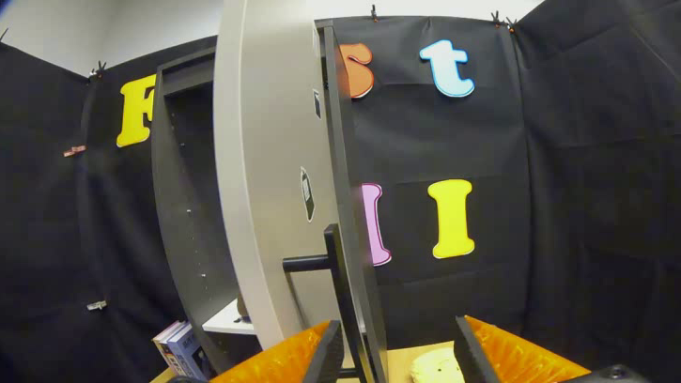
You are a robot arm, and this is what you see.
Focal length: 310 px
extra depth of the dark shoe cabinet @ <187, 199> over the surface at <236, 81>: 516 mm
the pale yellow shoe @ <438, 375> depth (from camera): 608 mm
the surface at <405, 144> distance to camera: 1013 mm
